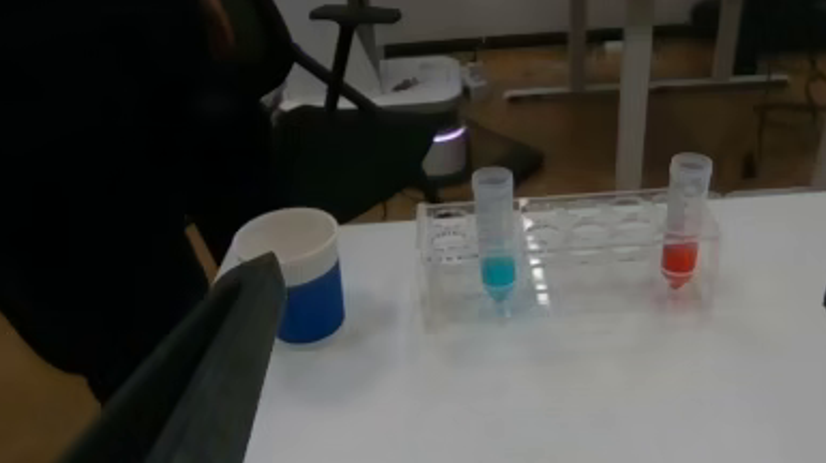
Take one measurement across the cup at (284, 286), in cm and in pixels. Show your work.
Real size ≈ 10.2 cm
Endpoints: (279, 211), (289, 342)
Size in the image = √((289 - 279)² + (342 - 211)²) = 131 px
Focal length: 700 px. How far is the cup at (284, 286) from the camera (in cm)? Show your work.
Depth = focal length · real size / size in the image = 700 · 10.2 / 131 = 54.5 cm
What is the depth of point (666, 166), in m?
2.30
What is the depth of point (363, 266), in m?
0.64
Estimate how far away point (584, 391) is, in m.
0.50
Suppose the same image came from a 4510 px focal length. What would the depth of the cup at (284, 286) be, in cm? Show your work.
Depth = focal length · real size / size in the image = 4510 · 10.2 / 131 = 351.2 cm
